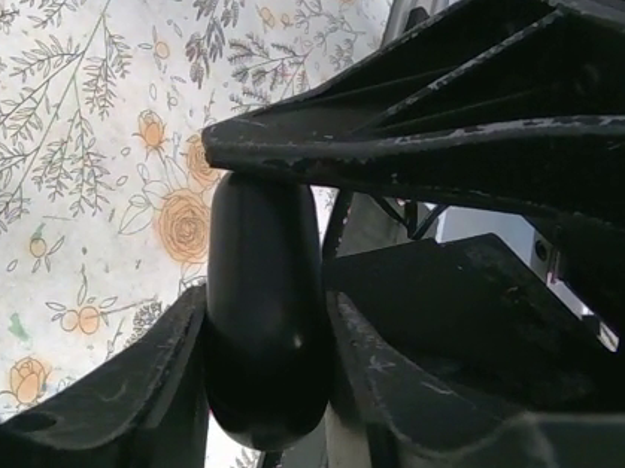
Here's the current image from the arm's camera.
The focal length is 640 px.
Estimate the camera's range to the point at 254,406. Give it in inches.
4.5 inches

which is deeper the point at 518,61 or the point at 200,161
the point at 200,161

farther from camera: the point at 97,94 than the point at 316,160? (yes/no)
yes

Compare the point at 284,319 with the point at 412,292: which one is closer to the camera?
the point at 284,319

Distance between the point at 518,61 and the point at 316,160 please
Give it in inches.
1.8 inches

What's the straight distance from the point at 254,406 over to the point at 200,161? Give it in inches.
10.3 inches

Let me check the distance from the point at 97,94 to the point at 412,292. Give it in inches.
8.5 inches

